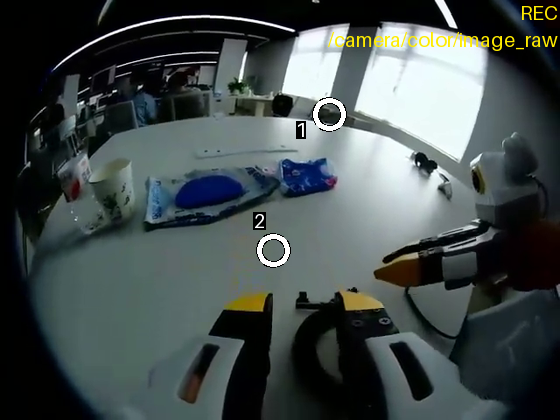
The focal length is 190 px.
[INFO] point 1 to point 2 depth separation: 235.3 centimetres.
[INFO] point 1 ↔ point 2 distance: 291.6 centimetres.
